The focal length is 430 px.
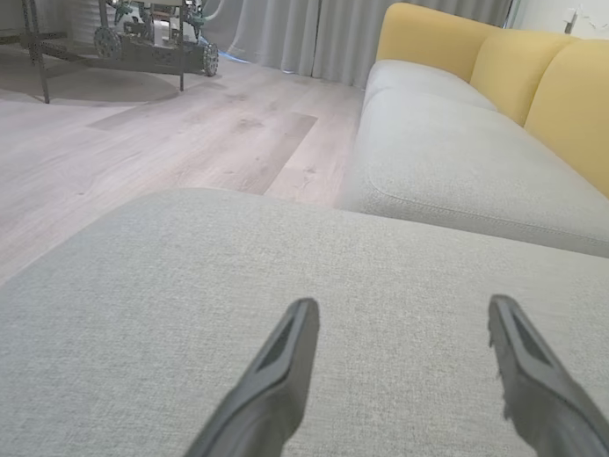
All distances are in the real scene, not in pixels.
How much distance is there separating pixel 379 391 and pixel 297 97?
2.856 metres

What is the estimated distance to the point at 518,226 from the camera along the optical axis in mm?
660

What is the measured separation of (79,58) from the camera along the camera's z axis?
2.428m

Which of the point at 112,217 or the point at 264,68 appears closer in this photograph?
the point at 112,217

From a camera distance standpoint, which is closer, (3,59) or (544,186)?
(544,186)

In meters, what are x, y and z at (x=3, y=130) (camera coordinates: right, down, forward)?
(-0.972, -0.316, 1.654)

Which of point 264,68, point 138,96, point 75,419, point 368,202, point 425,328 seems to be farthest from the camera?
point 264,68

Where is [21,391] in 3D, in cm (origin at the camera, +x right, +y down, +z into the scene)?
(-15.0, 8.8, 25.4)

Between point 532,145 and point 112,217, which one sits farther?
point 532,145

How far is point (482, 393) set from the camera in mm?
253

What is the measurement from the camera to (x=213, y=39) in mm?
3887

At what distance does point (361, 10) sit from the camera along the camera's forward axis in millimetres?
3574

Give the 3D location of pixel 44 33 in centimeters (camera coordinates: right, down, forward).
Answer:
(-152.1, -115.1, 299.7)

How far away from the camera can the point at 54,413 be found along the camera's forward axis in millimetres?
240

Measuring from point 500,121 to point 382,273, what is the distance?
3.968 ft

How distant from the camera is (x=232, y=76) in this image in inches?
125.45

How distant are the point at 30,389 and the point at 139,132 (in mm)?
1706

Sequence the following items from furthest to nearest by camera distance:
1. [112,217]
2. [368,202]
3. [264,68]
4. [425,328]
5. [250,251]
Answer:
[264,68], [368,202], [112,217], [250,251], [425,328]

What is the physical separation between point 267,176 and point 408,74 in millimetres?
991

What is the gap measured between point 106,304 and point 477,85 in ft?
8.344

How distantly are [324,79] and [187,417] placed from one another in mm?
3850

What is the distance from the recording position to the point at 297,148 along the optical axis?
196.5 cm

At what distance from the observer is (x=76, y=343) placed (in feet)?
0.943
